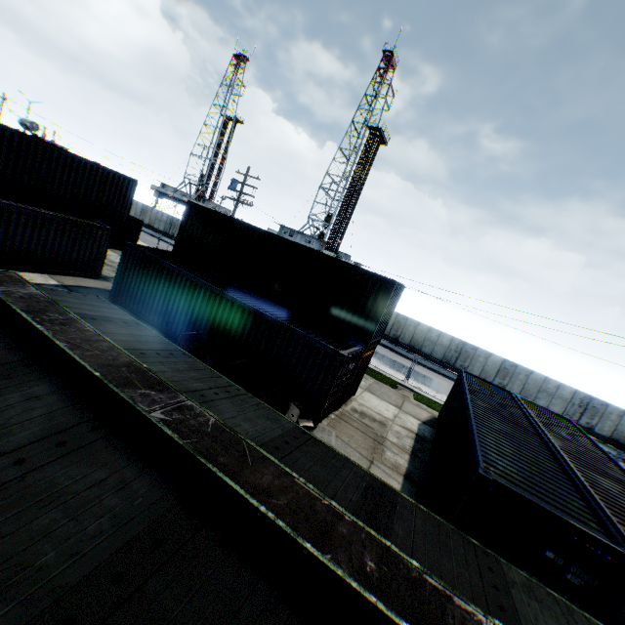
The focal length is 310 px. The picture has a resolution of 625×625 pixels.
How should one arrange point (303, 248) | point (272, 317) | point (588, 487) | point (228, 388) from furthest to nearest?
point (303, 248) > point (272, 317) > point (588, 487) > point (228, 388)

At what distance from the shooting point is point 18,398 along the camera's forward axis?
2.67 metres

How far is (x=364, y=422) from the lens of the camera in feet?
43.9

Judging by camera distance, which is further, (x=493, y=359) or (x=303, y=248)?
(x=493, y=359)

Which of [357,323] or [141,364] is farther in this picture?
[357,323]

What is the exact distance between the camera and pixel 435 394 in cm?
2186

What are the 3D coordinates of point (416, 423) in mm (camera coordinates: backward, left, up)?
(-15469, -5148, -5487)

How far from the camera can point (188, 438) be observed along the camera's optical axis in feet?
8.75

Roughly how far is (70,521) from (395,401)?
55.2 feet

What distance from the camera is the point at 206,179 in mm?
66312

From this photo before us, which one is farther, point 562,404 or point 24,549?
point 562,404

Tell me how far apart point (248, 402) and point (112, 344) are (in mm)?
1793

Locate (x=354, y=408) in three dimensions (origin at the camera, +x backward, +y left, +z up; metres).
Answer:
(-14.29, -1.90, -4.40)

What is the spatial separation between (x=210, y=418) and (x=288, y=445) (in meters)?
1.00

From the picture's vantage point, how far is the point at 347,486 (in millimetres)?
3262

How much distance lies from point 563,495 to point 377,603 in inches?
296

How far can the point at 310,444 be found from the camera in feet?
12.5

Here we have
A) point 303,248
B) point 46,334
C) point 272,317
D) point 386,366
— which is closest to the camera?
point 46,334

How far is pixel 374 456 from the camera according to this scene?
436 inches

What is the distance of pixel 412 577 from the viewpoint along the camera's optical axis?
2203 mm

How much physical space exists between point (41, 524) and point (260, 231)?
567 inches

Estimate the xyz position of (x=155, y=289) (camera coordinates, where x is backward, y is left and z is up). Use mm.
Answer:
(-14438, 7241, 1060)

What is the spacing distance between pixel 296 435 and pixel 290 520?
1.64 m
